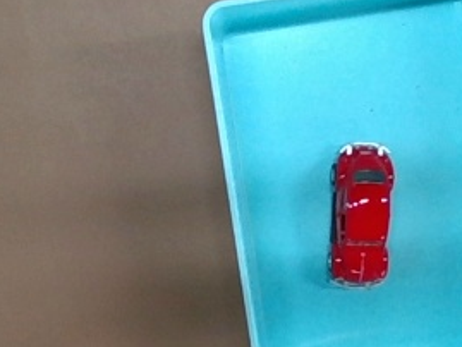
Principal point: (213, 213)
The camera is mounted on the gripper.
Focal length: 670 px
Estimate the offset from the camera to the toy in mm, expressed along x right, y down, z forward.

(111, 2, 500)

